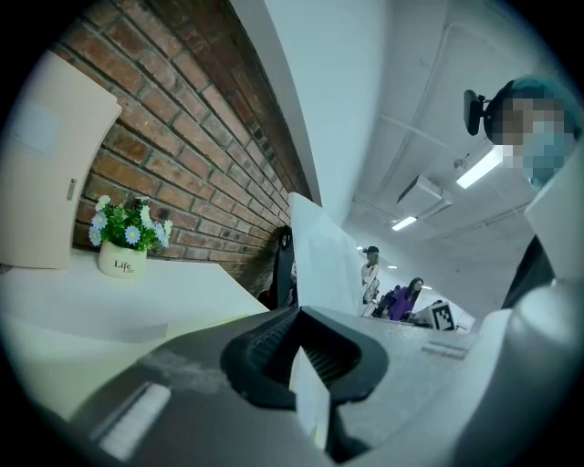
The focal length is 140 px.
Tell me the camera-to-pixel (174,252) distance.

0.39 m

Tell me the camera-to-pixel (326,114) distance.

0.48 m

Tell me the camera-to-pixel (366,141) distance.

1.45 m

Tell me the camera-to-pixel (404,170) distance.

1.97 m

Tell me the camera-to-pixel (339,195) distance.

1.64 m

